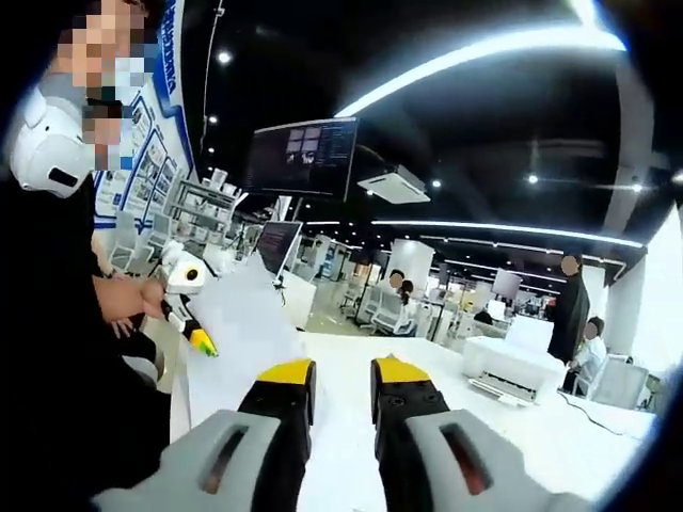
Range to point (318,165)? Maybe 83.0 cm.
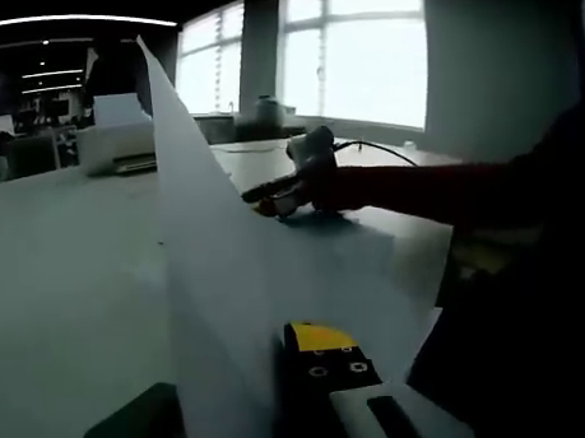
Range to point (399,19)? Maybe 193.5 cm.
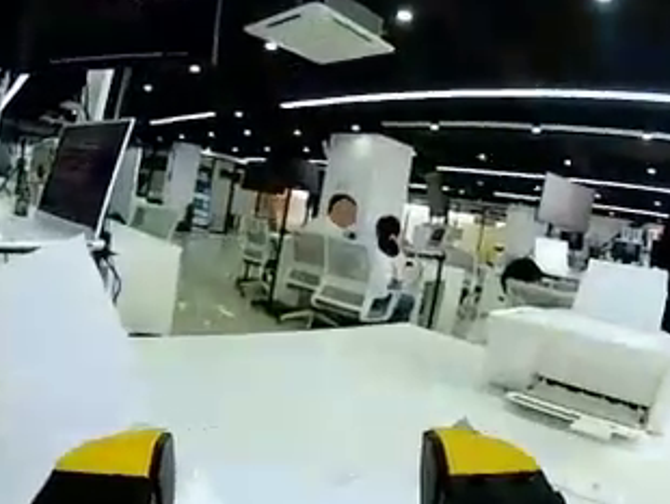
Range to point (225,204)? Maybe 511.2 cm.
